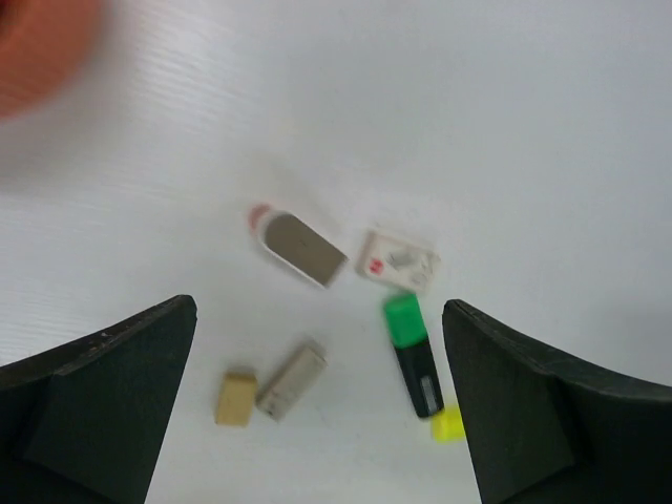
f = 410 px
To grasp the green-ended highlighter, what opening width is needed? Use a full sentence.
A grasp on the green-ended highlighter requires a jaw opening of about 2.5 cm.
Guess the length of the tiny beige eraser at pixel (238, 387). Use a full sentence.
Measured end to end, the tiny beige eraser at pixel (238, 387) is approximately 3.4 cm.
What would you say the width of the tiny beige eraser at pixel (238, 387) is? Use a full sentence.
The real-world width of the tiny beige eraser at pixel (238, 387) is close to 2.2 cm.
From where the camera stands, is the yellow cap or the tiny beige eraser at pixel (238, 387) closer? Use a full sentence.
The yellow cap and the tiny beige eraser at pixel (238, 387) differ in depth, and the closer of them is the tiny beige eraser.
